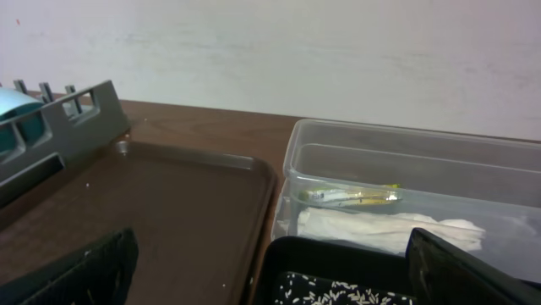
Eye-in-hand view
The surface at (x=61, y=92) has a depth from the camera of 70 centimetres.
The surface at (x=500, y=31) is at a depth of 47 centimetres.
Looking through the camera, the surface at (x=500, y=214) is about 35 centimetres away.
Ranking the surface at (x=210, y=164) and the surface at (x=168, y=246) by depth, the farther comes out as the surface at (x=210, y=164).
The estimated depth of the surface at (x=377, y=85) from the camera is 55 centimetres.
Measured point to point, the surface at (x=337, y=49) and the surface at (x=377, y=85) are 11 centimetres apart.
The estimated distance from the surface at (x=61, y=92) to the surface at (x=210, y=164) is 54 centimetres.
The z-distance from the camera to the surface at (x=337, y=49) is 53 centimetres.
